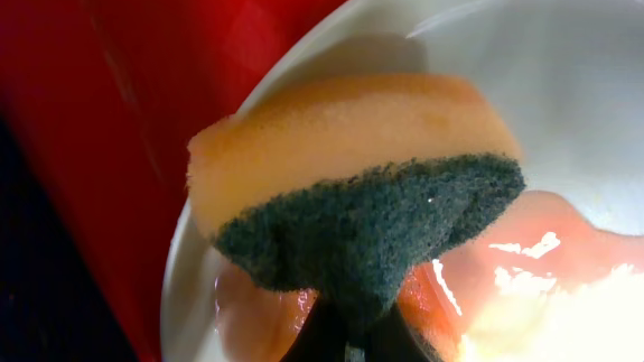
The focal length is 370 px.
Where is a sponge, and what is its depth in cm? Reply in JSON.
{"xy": [360, 176], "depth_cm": 6.7}
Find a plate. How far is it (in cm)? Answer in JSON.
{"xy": [578, 36], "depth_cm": 8.8}
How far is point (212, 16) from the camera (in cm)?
7.7
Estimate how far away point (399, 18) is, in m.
0.079
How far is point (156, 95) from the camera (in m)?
0.080
